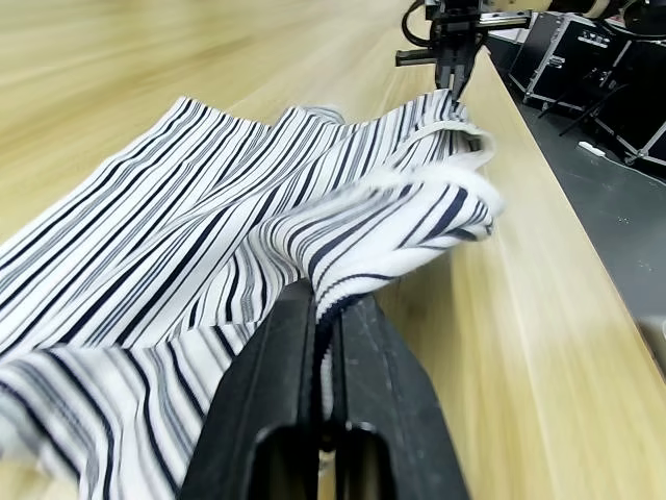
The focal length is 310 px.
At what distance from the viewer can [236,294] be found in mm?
161

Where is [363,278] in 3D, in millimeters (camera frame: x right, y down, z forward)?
(7, 3, 74)

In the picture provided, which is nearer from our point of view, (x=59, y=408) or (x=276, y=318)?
(x=276, y=318)

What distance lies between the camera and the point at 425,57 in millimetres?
344

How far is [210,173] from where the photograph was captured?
239mm

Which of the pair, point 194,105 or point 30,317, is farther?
point 194,105

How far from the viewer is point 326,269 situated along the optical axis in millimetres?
79

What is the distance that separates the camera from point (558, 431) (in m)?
0.17

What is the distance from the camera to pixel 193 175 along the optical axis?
0.23 meters

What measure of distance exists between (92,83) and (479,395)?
458 millimetres

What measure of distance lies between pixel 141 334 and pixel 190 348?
2.4 cm

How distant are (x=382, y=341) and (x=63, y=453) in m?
0.12

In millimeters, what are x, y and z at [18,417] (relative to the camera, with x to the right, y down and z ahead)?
(-114, 54, 111)

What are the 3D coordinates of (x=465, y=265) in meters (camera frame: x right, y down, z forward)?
(0.102, -0.002, 0.246)

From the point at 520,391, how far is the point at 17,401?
23.2cm

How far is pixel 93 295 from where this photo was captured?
152 mm

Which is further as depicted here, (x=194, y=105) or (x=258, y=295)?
(x=194, y=105)

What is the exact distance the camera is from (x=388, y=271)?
0.08 metres

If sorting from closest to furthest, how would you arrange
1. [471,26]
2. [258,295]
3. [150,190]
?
[258,295]
[150,190]
[471,26]

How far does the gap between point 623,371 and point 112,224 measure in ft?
1.11

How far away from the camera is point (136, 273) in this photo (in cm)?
16.5

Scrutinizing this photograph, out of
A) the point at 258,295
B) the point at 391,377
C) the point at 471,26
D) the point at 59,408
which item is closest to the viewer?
the point at 391,377

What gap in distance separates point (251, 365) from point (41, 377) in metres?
0.11
